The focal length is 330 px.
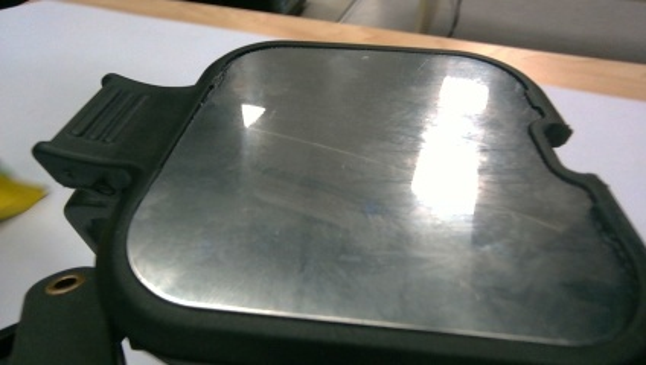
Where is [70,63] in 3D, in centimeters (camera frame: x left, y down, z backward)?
(23.3, -11.2, -30.5)

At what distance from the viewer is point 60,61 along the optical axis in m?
0.31

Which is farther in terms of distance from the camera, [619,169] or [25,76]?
[25,76]

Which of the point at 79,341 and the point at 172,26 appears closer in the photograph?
the point at 79,341

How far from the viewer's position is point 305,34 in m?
0.33

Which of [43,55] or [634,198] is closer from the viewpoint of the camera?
[634,198]

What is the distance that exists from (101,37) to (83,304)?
36.8 centimetres

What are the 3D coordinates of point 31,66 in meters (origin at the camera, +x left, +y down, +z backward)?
(0.271, -0.109, -0.306)

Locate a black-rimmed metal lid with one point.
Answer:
[381, 190]

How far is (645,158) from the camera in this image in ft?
0.62

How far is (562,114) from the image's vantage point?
0.22m

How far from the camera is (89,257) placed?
17.3cm

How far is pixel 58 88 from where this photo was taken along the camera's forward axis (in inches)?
10.98

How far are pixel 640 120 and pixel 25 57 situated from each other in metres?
0.51

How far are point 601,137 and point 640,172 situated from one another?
2.9 centimetres

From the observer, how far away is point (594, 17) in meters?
1.25

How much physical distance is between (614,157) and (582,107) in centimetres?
4.6

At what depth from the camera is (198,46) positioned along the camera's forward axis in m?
0.31
